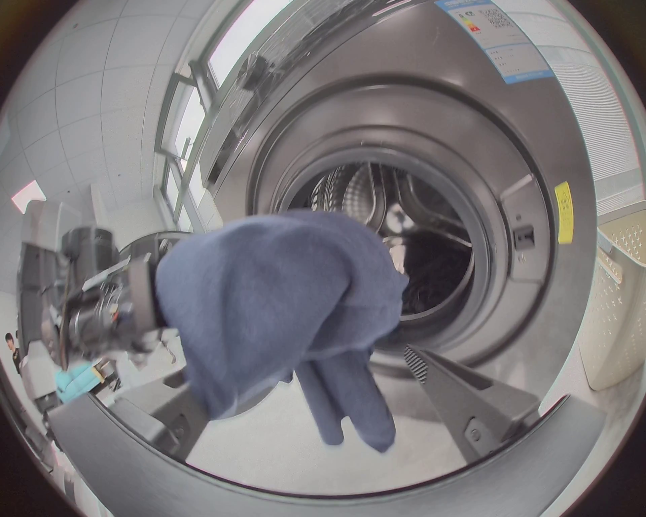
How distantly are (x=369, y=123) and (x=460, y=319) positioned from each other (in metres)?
0.251

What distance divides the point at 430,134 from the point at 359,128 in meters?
0.071

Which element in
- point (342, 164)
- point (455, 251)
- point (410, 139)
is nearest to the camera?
point (410, 139)

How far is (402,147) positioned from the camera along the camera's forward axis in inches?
5.59

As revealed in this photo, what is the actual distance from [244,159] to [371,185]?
325 millimetres

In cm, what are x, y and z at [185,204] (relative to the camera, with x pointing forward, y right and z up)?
(200.2, -194.1, 75.6)

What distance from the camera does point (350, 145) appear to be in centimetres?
16.8

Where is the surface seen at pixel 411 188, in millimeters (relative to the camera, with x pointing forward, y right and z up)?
(386, 217, 170)

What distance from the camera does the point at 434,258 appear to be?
1.146 ft

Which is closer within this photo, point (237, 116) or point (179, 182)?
point (237, 116)

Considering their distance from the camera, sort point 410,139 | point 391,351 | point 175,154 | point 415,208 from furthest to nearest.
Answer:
point 175,154 → point 415,208 → point 391,351 → point 410,139

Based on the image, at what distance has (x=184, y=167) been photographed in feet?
5.796

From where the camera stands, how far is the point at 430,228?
0.388 meters

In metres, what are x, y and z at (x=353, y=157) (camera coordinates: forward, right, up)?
(0.171, 0.032, 0.108)

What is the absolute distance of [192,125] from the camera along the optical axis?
133.6 centimetres

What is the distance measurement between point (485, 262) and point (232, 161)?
1.302 ft

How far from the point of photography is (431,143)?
0.127 meters

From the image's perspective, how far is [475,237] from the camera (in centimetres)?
13.8

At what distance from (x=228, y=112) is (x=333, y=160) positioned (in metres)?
0.226

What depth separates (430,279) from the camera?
32.9cm

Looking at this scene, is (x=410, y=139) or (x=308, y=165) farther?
(x=308, y=165)

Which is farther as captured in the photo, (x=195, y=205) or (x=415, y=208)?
(x=195, y=205)

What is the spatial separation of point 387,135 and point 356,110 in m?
0.043
